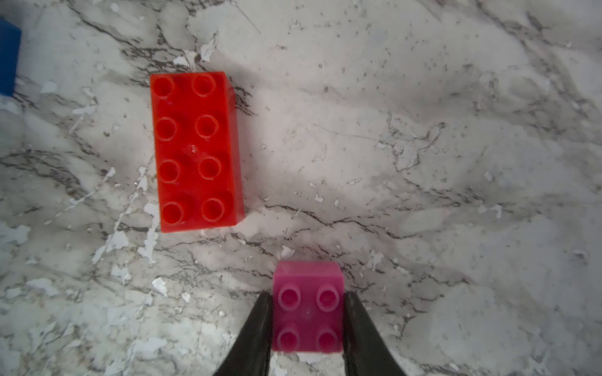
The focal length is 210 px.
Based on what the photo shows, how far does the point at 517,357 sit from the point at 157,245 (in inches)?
8.32

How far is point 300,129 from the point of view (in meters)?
0.114

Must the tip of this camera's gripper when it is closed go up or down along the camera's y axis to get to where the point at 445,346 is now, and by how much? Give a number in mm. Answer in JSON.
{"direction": "down", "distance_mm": 34}

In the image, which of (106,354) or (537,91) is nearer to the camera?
(106,354)

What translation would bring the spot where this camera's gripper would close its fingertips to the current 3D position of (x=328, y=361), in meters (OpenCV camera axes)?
(0.014, 0.037, 0.018)

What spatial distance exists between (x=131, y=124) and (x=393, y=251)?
151 millimetres

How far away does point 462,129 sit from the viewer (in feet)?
0.403

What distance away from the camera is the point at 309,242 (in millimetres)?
113

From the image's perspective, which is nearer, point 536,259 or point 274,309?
point 274,309

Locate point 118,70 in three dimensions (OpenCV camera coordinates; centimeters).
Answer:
(-9.2, -5.5, 10.6)

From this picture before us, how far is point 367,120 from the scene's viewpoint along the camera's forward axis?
117 millimetres

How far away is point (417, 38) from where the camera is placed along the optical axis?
121 mm

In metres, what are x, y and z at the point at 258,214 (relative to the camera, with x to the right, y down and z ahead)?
(-0.023, 0.014, 0.111)

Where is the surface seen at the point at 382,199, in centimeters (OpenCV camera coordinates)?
(4.5, 0.7, 11.8)

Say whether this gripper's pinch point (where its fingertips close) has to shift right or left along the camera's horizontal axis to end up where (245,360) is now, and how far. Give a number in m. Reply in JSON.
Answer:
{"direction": "left", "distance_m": 0.017}

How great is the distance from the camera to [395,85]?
0.119 m

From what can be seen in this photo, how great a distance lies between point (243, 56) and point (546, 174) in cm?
18.9

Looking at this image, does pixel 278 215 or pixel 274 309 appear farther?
pixel 278 215

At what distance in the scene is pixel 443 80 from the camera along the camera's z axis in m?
0.122

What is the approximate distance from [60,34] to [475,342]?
268 mm

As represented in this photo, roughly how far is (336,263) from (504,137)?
0.122 metres

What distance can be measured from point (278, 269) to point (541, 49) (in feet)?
0.642

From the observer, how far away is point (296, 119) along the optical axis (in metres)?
0.114

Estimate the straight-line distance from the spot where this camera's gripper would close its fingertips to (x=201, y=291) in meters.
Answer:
0.054

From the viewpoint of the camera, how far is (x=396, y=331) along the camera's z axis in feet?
0.385
